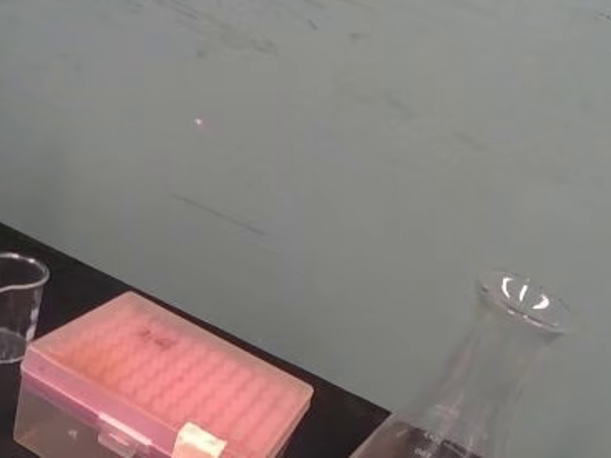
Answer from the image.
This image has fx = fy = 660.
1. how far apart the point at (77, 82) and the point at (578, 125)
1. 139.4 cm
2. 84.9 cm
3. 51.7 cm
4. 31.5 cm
3
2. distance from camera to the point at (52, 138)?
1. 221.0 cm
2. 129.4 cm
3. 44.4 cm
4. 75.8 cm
4
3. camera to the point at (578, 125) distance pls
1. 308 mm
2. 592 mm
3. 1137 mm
2
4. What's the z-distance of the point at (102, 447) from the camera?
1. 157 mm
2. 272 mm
2
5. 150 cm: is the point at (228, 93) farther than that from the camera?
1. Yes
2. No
2
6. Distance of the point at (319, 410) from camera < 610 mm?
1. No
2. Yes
2
